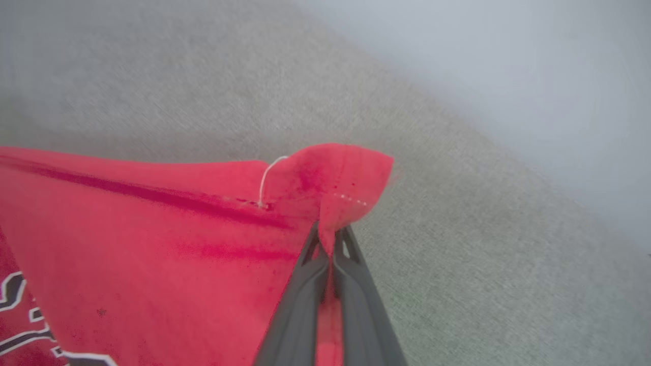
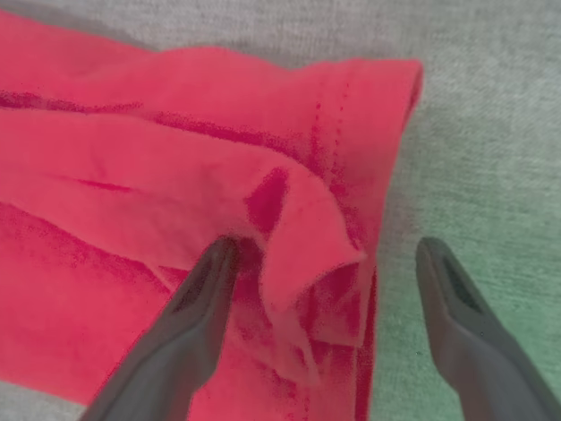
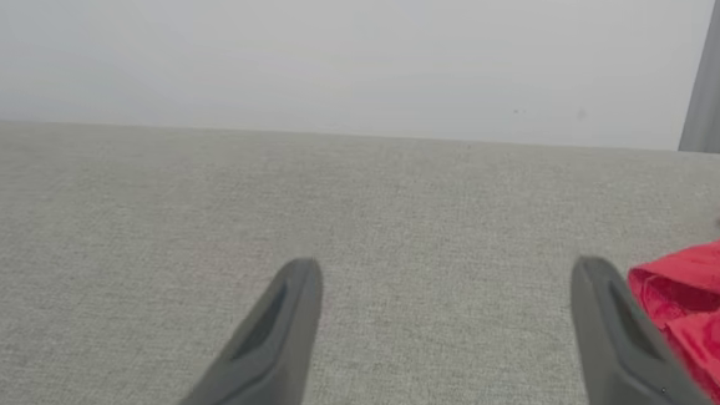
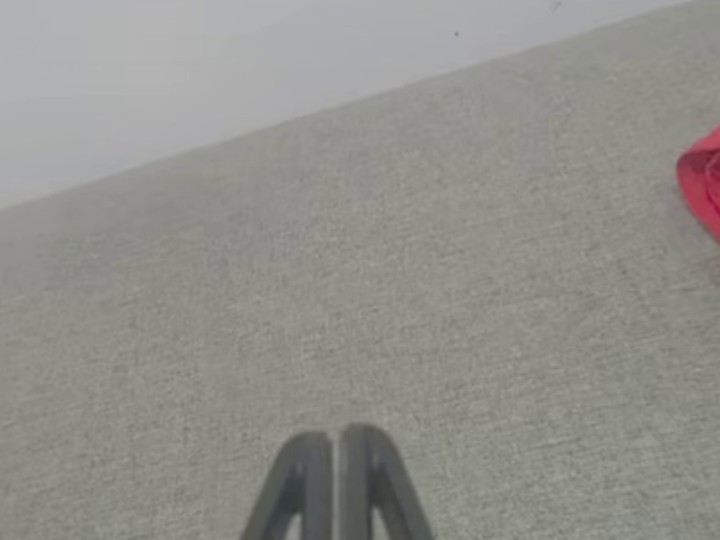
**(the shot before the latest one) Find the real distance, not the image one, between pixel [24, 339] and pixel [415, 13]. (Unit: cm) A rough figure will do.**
42 centimeters

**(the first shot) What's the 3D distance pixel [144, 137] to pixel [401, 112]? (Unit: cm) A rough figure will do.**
22 centimeters

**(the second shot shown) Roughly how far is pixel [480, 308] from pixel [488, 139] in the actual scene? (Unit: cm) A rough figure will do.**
4 centimeters

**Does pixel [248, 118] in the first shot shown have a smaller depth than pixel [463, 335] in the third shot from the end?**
no

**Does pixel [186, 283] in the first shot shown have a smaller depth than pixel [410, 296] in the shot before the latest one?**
yes

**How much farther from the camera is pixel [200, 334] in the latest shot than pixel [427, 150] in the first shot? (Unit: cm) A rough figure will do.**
9 centimeters

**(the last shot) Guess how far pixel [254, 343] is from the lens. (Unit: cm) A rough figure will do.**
28 centimeters

